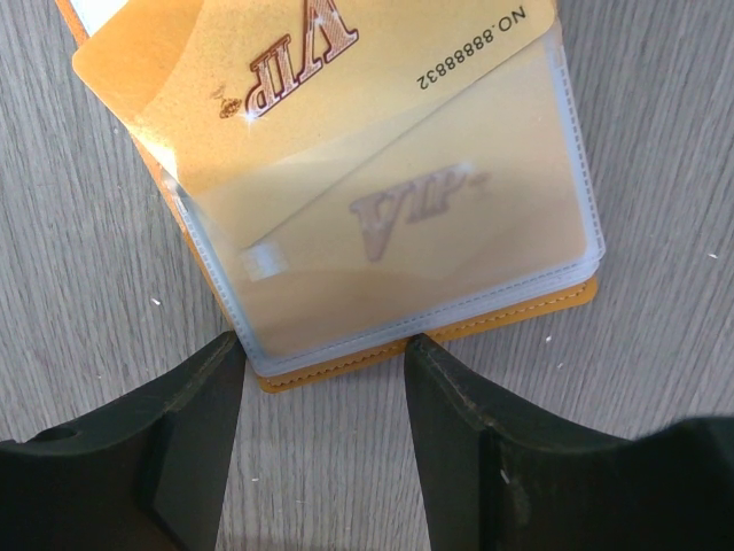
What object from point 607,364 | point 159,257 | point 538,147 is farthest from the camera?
point 607,364

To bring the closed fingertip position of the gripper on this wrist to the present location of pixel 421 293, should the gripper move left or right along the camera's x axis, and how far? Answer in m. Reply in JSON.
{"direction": "right", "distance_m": 0.028}

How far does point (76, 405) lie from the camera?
0.153 meters

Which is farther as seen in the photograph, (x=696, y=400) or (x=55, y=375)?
(x=696, y=400)

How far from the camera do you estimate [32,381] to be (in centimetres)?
14.8

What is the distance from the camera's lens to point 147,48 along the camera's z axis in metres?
0.097

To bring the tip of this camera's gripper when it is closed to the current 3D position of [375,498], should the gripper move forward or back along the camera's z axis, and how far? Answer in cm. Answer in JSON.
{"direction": "forward", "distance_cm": 3.4}

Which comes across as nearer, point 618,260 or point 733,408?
point 618,260

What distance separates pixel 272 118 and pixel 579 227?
0.250ft

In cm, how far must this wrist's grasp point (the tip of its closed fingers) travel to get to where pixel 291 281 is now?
3.1

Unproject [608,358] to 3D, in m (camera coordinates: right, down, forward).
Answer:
(0.077, 0.027, 0.163)

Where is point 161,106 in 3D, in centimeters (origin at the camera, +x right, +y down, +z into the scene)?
(-4.4, -3.6, 10.3)

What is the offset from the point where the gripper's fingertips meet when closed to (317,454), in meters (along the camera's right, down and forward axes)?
(-0.004, 0.042, 0.022)

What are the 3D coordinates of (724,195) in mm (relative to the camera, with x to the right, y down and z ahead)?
(97, -22, 142)

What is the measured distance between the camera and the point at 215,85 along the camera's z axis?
102 millimetres

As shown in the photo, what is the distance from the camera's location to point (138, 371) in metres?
0.150

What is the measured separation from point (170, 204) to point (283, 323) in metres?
0.041

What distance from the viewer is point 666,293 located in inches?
6.09

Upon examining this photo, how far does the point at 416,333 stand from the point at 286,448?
68 mm

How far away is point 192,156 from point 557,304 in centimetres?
10.2

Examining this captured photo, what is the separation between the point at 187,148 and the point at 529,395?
13.0 cm

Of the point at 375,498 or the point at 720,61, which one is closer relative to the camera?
the point at 720,61

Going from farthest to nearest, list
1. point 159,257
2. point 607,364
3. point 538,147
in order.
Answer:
point 607,364 > point 159,257 > point 538,147

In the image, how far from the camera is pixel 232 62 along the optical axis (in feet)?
0.330

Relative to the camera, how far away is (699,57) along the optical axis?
0.126 m

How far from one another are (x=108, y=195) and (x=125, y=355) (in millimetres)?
51

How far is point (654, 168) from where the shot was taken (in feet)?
0.450
